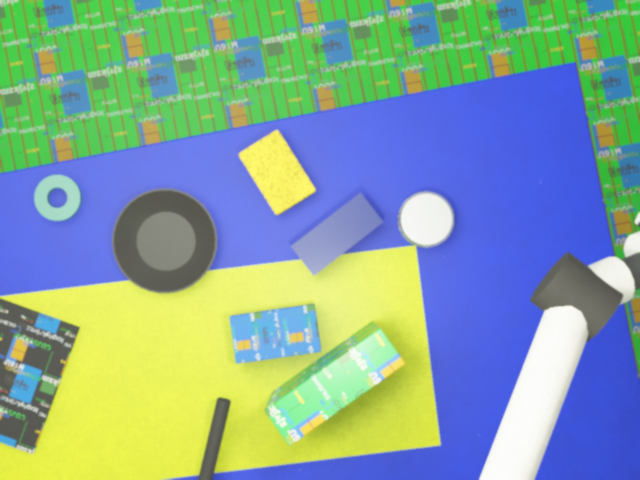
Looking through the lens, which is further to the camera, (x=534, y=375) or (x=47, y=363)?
(x=47, y=363)

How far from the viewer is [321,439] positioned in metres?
2.099

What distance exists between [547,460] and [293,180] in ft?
1.911

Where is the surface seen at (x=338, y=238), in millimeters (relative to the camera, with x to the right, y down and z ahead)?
(28, -2, 2057)

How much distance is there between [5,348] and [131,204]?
0.967ft

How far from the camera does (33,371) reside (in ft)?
6.861

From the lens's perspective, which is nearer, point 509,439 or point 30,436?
point 509,439

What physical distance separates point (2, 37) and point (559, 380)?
5.687ft

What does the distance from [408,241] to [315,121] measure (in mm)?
236

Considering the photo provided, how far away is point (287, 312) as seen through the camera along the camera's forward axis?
79.93 inches

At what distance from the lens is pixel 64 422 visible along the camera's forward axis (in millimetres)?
2100

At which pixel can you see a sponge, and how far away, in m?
(277, 172), 2.076 m

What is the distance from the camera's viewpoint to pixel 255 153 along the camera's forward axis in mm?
2076

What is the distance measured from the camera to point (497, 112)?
211.2 cm

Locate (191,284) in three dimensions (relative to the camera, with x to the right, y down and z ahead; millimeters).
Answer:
(-197, 68, 2082)

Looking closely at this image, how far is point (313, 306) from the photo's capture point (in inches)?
79.94

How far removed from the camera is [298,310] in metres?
2.030

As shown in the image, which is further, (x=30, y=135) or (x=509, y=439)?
(x=30, y=135)
